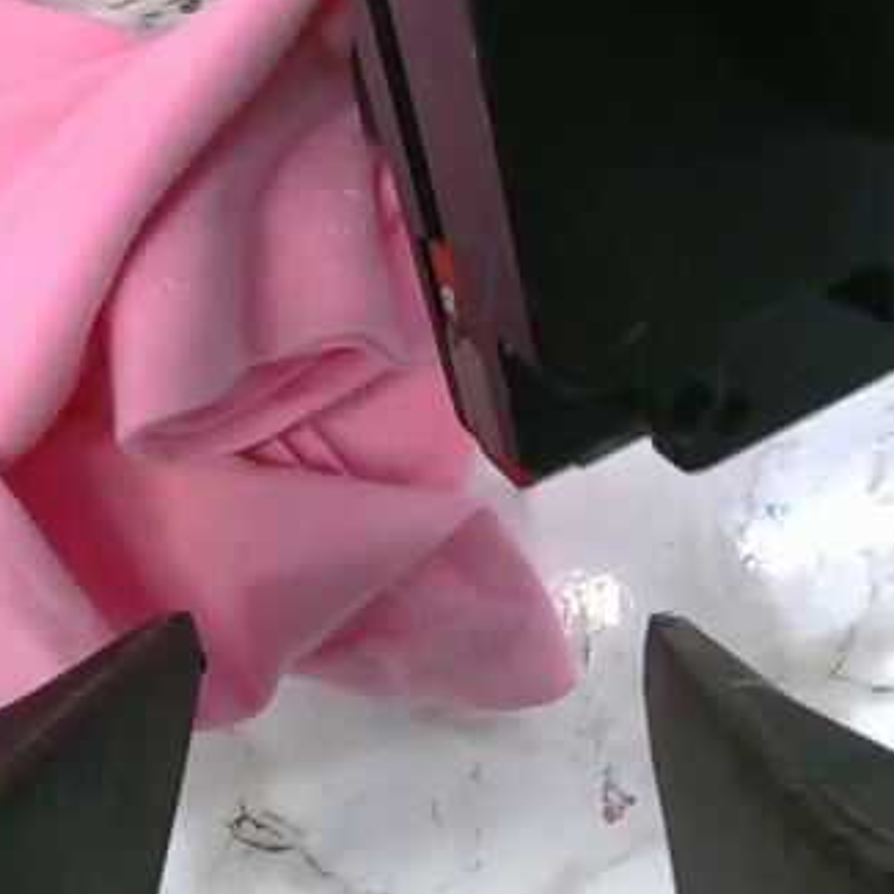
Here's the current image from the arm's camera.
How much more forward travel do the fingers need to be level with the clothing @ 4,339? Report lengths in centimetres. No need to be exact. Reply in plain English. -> I'd say 3 centimetres.
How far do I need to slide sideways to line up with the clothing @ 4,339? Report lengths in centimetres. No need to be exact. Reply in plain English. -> Roughly 5 centimetres to the left.
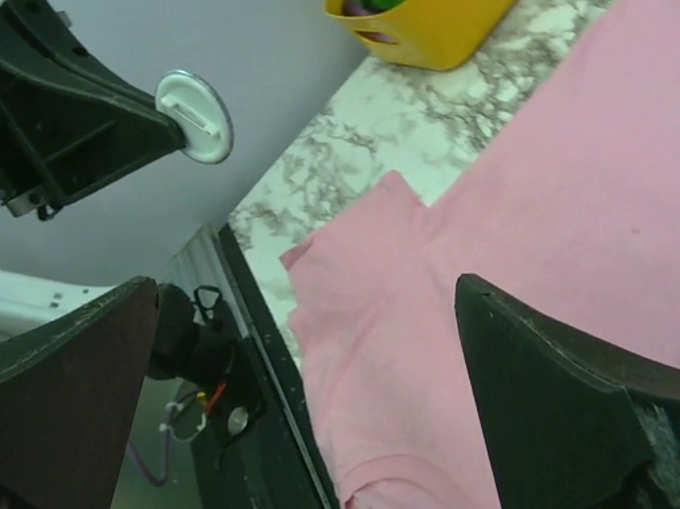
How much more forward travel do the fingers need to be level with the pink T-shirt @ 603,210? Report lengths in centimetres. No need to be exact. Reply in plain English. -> I'd say 18 centimetres.
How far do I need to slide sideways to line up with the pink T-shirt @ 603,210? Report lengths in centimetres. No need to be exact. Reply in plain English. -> Roughly 22 centimetres to the right.
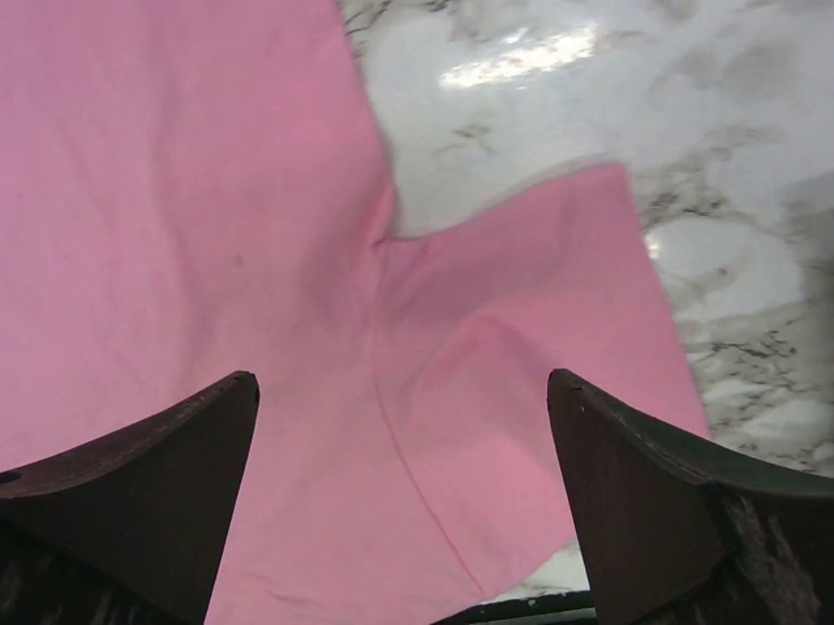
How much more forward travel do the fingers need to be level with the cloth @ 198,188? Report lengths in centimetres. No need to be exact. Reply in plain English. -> I'd say 10 centimetres.
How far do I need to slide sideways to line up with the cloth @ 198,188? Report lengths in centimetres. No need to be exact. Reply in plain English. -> Roughly 9 centimetres to the left.
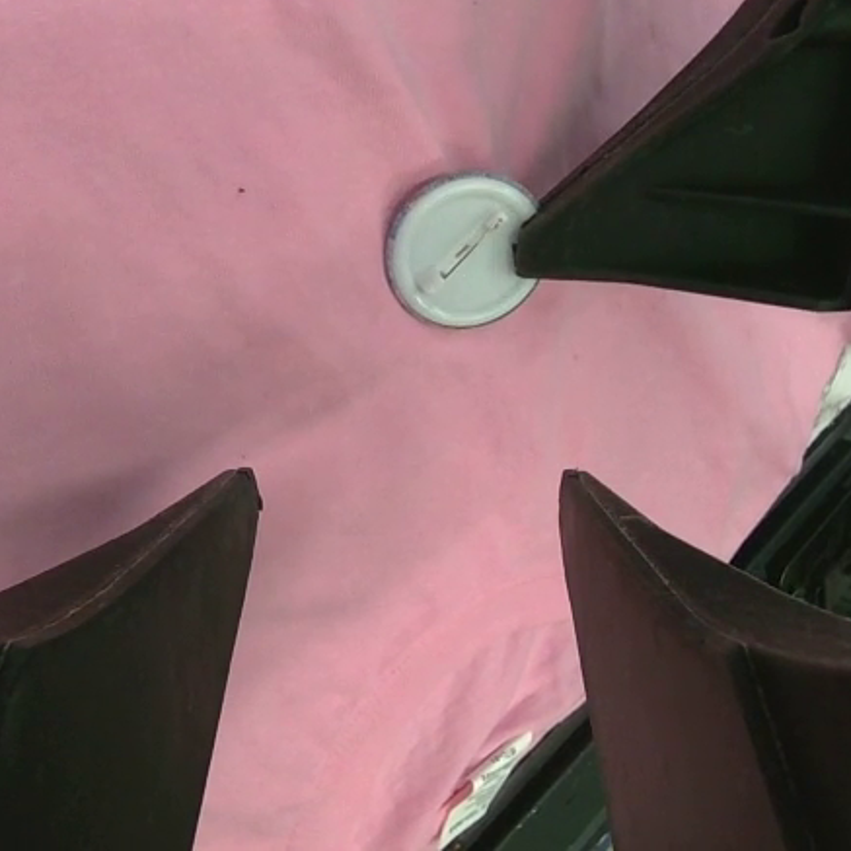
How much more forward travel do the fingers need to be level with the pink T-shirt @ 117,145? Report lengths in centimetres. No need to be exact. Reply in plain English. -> I'd say 5 centimetres.
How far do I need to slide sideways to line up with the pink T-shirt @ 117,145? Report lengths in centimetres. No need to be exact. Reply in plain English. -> Roughly 6 centimetres to the left.
